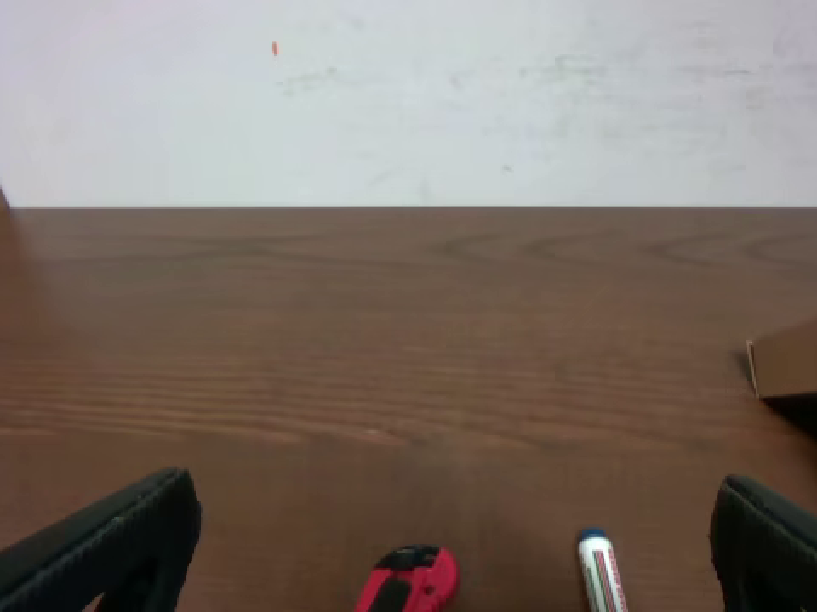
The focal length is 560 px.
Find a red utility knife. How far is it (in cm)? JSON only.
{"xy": [414, 577], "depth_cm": 24.4}
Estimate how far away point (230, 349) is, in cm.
40.4
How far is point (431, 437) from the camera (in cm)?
32.7
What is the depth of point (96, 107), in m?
0.56
